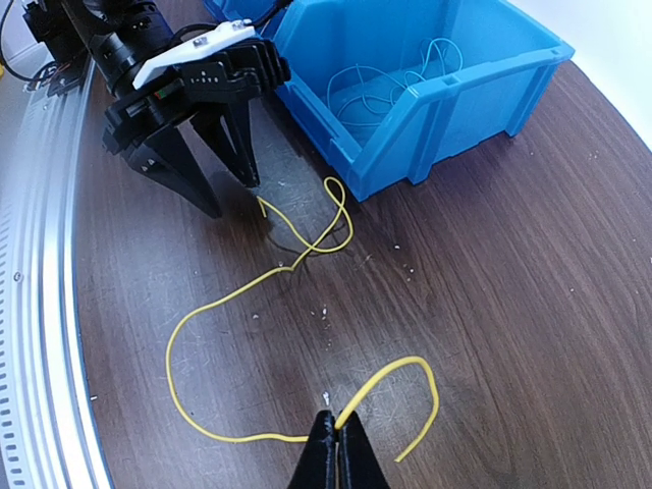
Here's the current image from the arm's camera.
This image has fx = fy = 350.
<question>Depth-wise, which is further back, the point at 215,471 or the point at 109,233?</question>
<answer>the point at 109,233</answer>
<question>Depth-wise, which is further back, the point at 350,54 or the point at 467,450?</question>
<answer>the point at 350,54</answer>
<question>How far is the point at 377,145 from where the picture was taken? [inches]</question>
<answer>about 8.4 in</answer>
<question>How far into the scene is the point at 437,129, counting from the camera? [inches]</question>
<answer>about 9.2 in</answer>
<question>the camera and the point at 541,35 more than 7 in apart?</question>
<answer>yep</answer>
